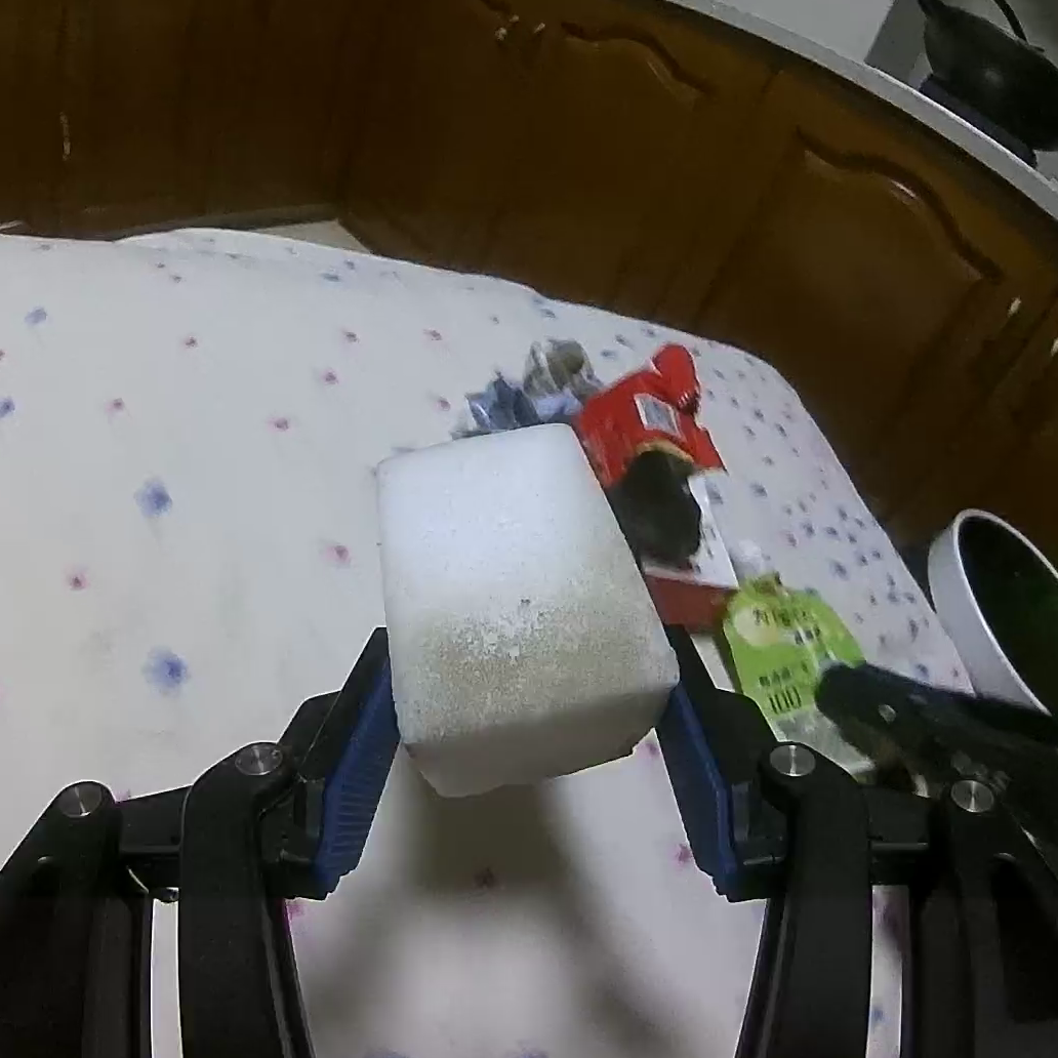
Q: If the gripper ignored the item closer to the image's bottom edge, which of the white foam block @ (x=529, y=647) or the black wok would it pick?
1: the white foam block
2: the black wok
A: 2: the black wok
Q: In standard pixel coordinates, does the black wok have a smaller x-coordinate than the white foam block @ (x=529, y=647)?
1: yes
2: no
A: 2: no
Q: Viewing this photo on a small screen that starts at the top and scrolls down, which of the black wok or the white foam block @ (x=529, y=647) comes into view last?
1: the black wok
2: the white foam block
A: 2: the white foam block
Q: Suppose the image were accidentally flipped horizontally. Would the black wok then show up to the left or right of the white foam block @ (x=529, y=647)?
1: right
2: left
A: 2: left
